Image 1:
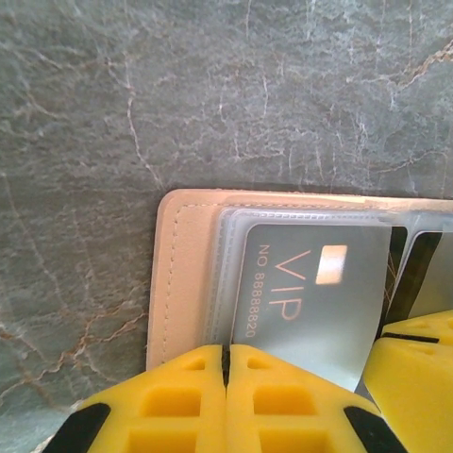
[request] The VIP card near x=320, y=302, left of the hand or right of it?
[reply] Going by the photo, right.
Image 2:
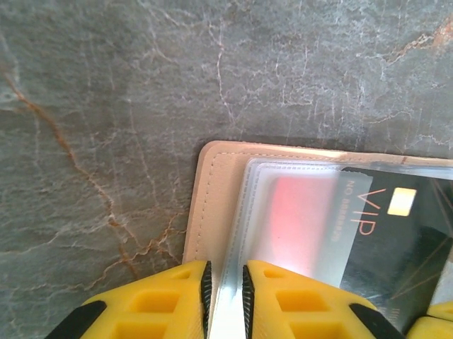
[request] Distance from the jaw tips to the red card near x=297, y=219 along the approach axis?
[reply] 1.3 cm more.
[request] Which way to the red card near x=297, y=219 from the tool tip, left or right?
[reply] Going by the photo, right.
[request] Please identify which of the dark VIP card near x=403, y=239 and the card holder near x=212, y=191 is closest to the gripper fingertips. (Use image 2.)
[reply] The card holder is closer.
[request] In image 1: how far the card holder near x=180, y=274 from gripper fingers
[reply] I estimate 2.7 cm.
